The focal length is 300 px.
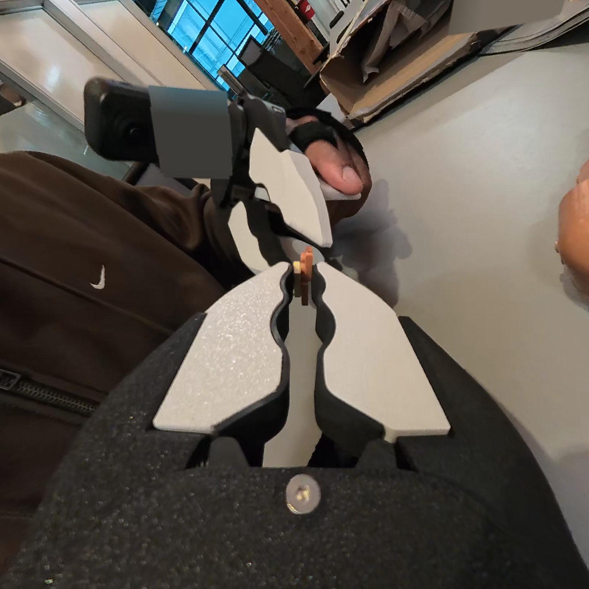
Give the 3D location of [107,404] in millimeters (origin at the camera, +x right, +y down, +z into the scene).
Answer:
(-42, 24, 70)

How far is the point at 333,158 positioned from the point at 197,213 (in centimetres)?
25.3

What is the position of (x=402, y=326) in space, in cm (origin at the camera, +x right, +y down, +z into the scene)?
(3.4, 0.9, 9.2)

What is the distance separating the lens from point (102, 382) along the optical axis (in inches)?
9.15

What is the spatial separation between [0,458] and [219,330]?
0.194m

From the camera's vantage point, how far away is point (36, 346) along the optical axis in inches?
8.57

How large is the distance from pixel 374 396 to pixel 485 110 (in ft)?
0.888

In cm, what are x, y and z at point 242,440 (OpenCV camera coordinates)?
(-1.2, 3.4, 7.1)

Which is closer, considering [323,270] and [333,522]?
[333,522]

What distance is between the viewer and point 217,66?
4266 mm

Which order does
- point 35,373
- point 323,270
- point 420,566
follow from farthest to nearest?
point 35,373 → point 323,270 → point 420,566

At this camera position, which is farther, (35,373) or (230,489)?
(35,373)

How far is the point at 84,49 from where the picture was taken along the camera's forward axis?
2530mm

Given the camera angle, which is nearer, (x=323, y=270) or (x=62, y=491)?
(x=62, y=491)

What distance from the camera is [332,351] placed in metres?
0.083

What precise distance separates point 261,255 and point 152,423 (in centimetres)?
11.9

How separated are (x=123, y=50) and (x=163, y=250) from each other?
3569 millimetres

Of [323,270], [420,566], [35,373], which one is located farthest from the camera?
[35,373]

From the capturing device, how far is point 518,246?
0.153 meters

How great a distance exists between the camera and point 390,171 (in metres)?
0.288

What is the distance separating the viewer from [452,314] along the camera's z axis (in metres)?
0.161

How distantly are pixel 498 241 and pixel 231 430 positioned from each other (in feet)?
0.563

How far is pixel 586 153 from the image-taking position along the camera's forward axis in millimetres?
151
